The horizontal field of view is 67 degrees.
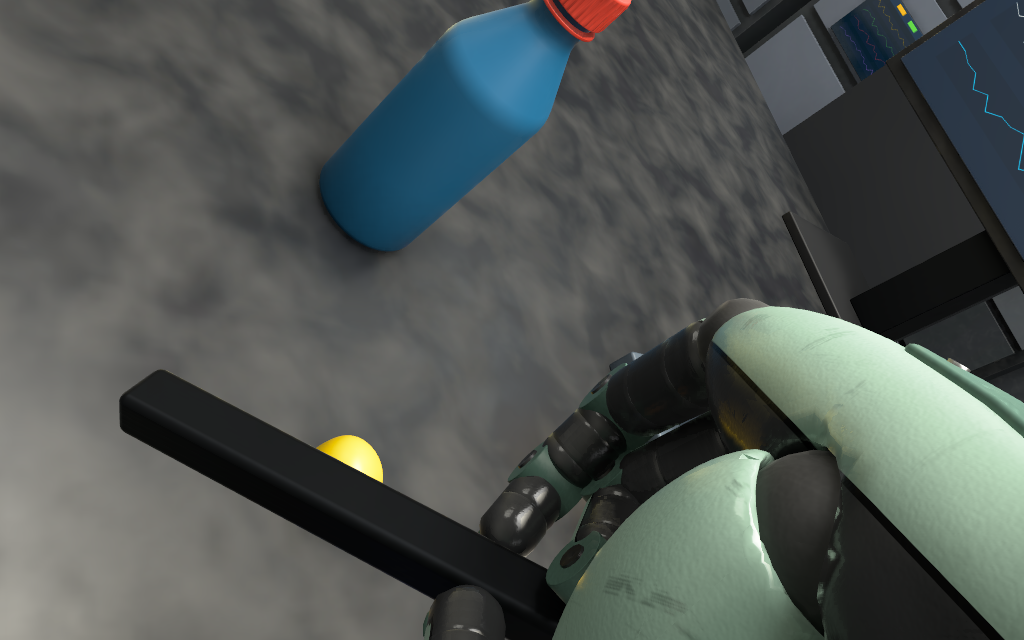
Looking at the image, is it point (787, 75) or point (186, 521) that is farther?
point (787, 75)

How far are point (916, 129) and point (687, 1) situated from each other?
564 mm

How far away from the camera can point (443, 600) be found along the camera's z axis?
0.416ft

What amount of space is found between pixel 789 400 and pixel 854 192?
1461 millimetres

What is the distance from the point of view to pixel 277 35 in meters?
0.398

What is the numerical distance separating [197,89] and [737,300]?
0.298m

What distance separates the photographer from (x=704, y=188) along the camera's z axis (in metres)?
0.735

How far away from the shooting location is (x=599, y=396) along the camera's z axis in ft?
0.490

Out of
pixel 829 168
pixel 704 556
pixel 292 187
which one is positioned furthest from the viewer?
pixel 829 168

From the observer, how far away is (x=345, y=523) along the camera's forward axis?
0.451 ft

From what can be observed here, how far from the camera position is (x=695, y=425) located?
0.137 metres

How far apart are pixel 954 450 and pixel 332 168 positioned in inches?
12.73

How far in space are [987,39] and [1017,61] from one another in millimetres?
41

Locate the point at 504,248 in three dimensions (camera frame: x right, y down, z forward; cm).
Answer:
(-0.4, -4.2, 45.0)

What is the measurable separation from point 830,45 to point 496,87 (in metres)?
1.747

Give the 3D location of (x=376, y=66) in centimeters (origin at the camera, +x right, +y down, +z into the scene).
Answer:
(-7.9, -14.8, 44.8)

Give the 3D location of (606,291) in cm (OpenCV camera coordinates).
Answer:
(6.3, -1.9, 50.9)

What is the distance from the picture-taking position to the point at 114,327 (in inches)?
10.33

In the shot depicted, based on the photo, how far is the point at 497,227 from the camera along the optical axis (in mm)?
455

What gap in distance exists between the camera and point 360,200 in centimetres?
34.6

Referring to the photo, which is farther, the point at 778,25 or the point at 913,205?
the point at 778,25

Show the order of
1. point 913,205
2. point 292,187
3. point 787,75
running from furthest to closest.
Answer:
1. point 787,75
2. point 913,205
3. point 292,187

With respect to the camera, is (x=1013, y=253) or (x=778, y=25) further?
(x=778, y=25)
